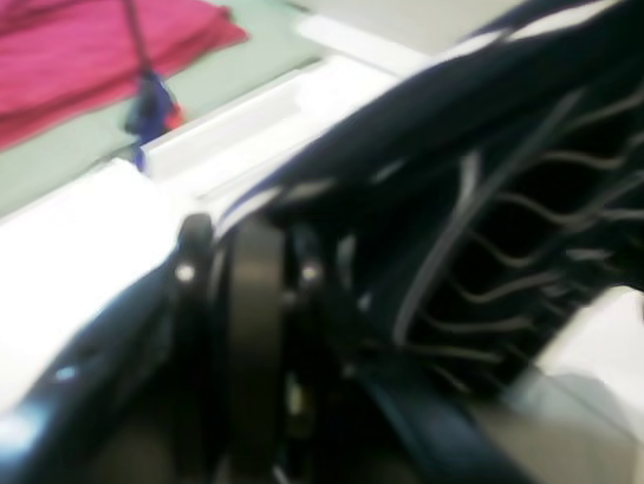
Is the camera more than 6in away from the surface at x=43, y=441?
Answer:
No.
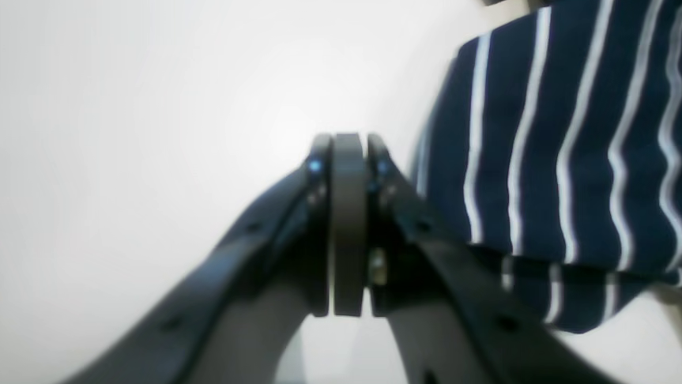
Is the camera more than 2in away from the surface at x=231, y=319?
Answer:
Yes.
